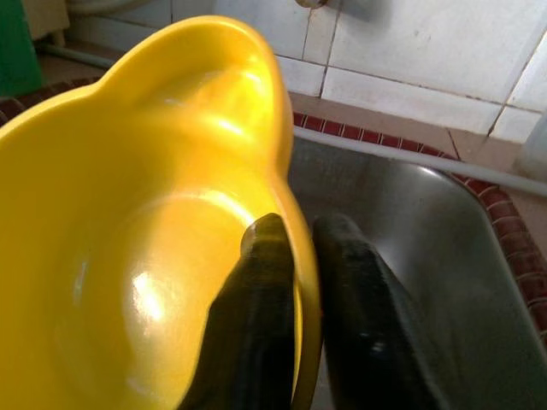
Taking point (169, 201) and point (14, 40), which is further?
point (14, 40)

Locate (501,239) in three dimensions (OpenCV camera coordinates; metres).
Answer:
(0.165, 0.027, 0.246)

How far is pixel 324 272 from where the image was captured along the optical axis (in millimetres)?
71

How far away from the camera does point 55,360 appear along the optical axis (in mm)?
121

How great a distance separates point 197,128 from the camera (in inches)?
4.78

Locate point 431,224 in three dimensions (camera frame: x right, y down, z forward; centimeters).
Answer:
(15.0, 2.2, 32.3)

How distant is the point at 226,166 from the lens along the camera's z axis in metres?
0.123

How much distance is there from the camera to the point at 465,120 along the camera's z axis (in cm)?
38.0

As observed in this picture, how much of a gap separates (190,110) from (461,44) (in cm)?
34.0

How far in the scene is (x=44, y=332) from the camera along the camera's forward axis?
12.2 centimetres

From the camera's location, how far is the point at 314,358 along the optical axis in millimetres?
66

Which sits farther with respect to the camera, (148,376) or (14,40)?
(14,40)

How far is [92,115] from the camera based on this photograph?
11.3 centimetres

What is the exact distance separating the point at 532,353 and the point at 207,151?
20.0 centimetres

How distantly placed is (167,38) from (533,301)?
0.233 metres

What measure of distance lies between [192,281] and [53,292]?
5.3cm

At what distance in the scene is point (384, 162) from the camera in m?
0.328

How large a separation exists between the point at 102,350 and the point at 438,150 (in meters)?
0.325

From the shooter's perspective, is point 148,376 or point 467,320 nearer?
point 148,376

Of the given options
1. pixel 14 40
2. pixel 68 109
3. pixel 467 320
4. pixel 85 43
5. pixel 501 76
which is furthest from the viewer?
pixel 85 43

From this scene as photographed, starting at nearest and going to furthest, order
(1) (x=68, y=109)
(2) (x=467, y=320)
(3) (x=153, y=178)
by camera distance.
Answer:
(1) (x=68, y=109) → (3) (x=153, y=178) → (2) (x=467, y=320)

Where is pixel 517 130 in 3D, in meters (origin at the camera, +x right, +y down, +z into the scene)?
(0.268, -0.078, 0.372)

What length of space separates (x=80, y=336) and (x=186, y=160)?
75 mm
